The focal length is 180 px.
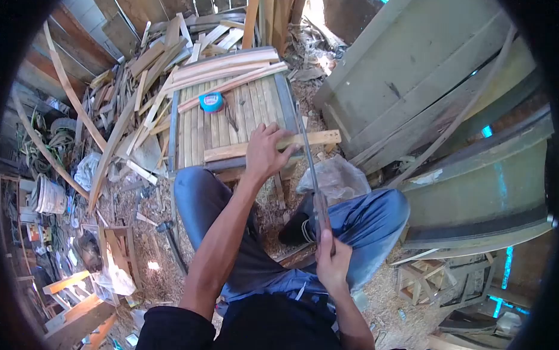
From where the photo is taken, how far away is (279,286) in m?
0.369

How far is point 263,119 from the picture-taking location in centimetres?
44.5

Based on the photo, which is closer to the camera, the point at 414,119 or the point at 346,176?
the point at 414,119

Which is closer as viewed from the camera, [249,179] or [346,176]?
[249,179]

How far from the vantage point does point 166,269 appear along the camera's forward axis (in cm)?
70.1

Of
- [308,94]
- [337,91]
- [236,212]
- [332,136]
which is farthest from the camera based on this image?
[308,94]

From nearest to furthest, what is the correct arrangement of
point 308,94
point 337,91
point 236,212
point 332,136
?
point 236,212, point 332,136, point 337,91, point 308,94

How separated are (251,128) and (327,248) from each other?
316mm

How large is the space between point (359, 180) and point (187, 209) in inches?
23.64

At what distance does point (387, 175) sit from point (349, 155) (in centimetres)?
25.2

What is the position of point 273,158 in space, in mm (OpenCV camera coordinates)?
(-11, -31, 358)

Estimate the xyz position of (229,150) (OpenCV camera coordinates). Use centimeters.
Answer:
(-11.5, -5.7, 41.1)

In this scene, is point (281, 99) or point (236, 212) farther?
point (281, 99)

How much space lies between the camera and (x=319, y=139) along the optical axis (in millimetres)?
409

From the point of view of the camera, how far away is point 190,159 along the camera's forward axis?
0.418 metres

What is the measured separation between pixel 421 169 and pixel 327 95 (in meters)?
0.496

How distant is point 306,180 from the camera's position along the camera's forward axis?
29.55 inches

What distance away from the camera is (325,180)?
755 mm

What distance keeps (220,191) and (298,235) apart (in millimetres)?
465

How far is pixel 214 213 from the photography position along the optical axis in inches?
12.87

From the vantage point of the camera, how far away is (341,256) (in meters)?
0.287

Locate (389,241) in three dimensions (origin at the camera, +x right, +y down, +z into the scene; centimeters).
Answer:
(26.8, 15.8, 36.9)

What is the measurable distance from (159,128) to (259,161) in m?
0.685
